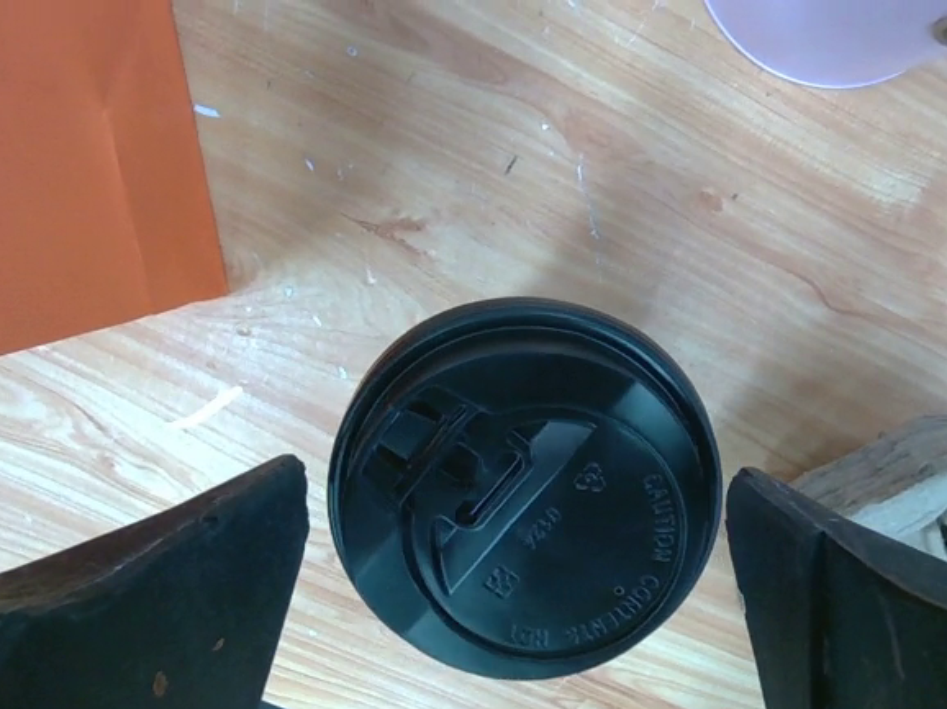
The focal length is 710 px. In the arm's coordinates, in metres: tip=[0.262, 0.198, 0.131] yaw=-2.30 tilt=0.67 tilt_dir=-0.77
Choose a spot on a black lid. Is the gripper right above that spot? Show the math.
Black lid: at (528, 487)
Spot straight below the gripper: (515, 473)
Gap right in the image ~ 0.003 m
Gap up in the image ~ 0.003 m
Image right, in the arm's axes = (cos(yaw), sin(yaw)) = (cos(-2.30), sin(-2.30)) = (-0.666, -0.746)
Image up, in the arm's axes = (-sin(yaw), cos(yaw)) = (0.746, -0.666)
Move = gap right * image right + gap up * image up = 0.003 * (-0.666, -0.746) + 0.003 * (0.746, -0.666) = (0.000, -0.004) m
Target = tip + move = (0.262, 0.198) + (0.000, -0.004) = (0.262, 0.194) m
Length of the move = sqrt(0.000**2 + (-0.004)**2) = 0.004 m
Lined up (within 0.02 m)? 0.004 < 0.02, so yes
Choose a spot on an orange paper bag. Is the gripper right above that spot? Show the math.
Orange paper bag: at (36, 230)
Spot straight below the gripper: (515, 473)
Gap right in the image ~ -0.108 m
Gap up in the image ~ 0.052 m
Image right, in the arm's axes = (cos(yaw), sin(yaw)) = (cos(-2.30), sin(-2.30)) = (-0.666, -0.746)
Image up, in the arm's axes = (-sin(yaw), cos(yaw)) = (0.746, -0.666)
Move = gap right * image right + gap up * image up = -0.108 * (-0.666, -0.746) + 0.052 * (0.746, -0.666) = (0.111, 0.046) m
Target = tip + move = (0.262, 0.198) + (0.111, 0.046) = (0.373, 0.244) m
Length of the move = sqrt(0.111**2 + 0.046**2) = 0.120 m
Lined up (within 0.02 m)? 0.120 >= 0.02, so no
